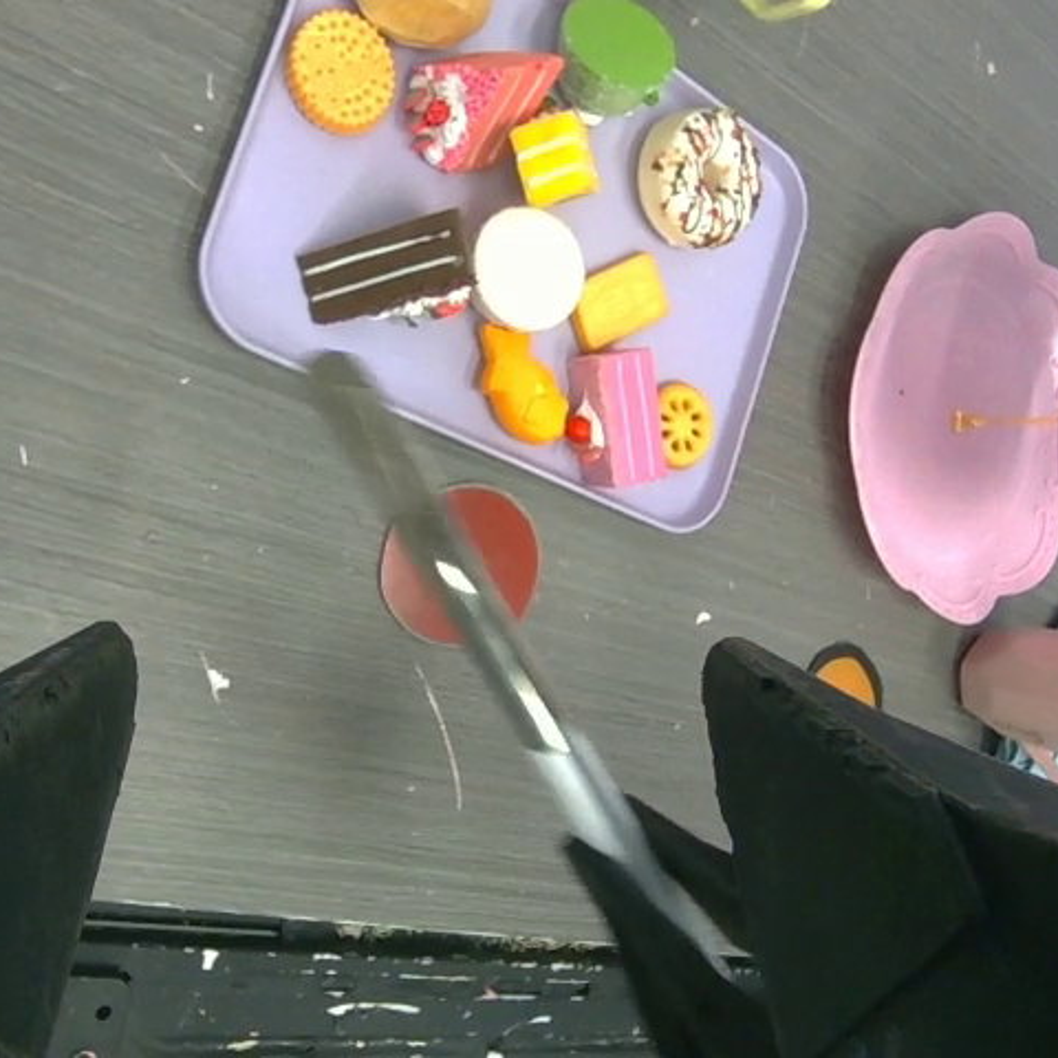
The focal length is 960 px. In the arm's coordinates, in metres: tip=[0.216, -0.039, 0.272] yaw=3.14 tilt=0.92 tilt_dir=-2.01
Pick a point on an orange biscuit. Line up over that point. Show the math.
Orange biscuit: at (342, 71)
Going straight down, the gripper lands at: (99, 539)
Offset right in the image ≈ 0.097 m
Offset up in the image ≈ 0.193 m
Image right, in the arm's axes = (cos(yaw), sin(yaw)) = (cos(3.14), sin(3.14)) = (-1.000, 0.002)
Image up, in the arm's axes = (-sin(yaw), cos(yaw)) = (-0.002, -1.000)
Move = offset right · image right + offset up · image up = 0.097 · (-1.000, 0.002) + 0.193 · (-0.002, -1.000) = (-0.097, -0.193) m
Goal = tip + move = (0.216, -0.039) + (-0.097, -0.193) = (0.119, -0.232) m
Distance to move = √((-0.097)² + (-0.193)²) = 0.216 m
Lined up before the move (within 0.02 m)? 0.216 ≥ 0.02, so no
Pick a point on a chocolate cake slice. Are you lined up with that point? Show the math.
Chocolate cake slice: at (393, 274)
Going straight down, the gripper lands at: (99, 539)
Offset right in the image ≈ 0.113 m
Offset up in the image ≈ 0.109 m
Image right, in the arm's axes = (cos(yaw), sin(yaw)) = (cos(3.14), sin(3.14)) = (-1.000, 0.002)
Image up, in the arm's axes = (-sin(yaw), cos(yaw)) = (-0.002, -1.000)
Move = offset right · image right + offset up · image up = 0.113 · (-1.000, 0.002) + 0.109 · (-0.002, -1.000) = (-0.113, -0.109) m
Goal = tip + move = (0.216, -0.039) + (-0.113, -0.109) = (0.103, -0.148) m
Distance to move = √((-0.113)² + (-0.109)²) = 0.157 m
Lined up (within 0.02 m)? 0.157 ≥ 0.02, so no
